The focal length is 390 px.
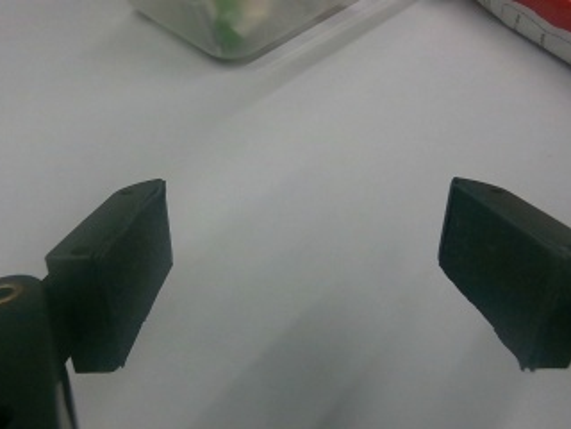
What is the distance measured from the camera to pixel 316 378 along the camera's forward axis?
0.125m

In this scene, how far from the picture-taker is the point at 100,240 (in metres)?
0.074

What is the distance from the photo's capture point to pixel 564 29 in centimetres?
21.4

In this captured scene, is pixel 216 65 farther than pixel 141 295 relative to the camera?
Yes

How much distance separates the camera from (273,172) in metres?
0.181

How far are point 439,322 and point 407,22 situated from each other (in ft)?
0.683

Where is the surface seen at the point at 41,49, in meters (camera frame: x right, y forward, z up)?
(-0.169, 0.263, 0.115)

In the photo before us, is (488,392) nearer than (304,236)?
Yes

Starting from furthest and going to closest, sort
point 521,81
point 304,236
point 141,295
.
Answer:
1. point 521,81
2. point 304,236
3. point 141,295

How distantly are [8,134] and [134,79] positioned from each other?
0.250ft

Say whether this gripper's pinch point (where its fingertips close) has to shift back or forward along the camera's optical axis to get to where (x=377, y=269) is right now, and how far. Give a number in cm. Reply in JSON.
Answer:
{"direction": "forward", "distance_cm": 3.5}

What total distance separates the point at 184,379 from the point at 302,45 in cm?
20.6

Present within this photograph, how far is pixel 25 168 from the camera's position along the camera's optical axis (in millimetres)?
191

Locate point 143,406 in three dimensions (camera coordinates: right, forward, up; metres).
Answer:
(-0.045, 0.121, -0.061)

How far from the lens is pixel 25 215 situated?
0.172 metres

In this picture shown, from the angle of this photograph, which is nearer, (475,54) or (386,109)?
(386,109)

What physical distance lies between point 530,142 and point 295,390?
0.158 metres

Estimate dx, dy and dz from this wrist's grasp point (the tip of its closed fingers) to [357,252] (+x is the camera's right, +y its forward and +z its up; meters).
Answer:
(0.020, 0.040, -0.009)

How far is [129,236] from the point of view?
81 mm

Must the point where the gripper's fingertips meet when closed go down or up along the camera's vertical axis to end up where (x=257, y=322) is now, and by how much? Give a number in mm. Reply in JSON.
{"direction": "down", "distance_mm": 32}

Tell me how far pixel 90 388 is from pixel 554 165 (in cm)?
20.8

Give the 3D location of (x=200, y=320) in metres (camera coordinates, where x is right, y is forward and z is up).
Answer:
(-0.030, 0.138, -0.038)

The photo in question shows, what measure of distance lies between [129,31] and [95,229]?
243 mm

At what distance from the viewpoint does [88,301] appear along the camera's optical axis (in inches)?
2.81

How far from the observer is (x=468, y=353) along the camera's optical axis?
0.127 metres

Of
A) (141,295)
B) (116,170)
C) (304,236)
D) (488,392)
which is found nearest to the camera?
(141,295)

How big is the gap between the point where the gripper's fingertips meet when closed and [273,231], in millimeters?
50
